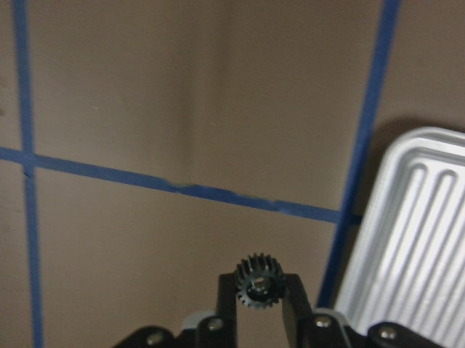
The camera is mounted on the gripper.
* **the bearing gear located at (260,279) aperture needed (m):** 0.02
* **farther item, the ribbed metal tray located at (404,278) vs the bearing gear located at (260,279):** ribbed metal tray
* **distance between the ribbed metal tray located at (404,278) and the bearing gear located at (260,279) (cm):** 16
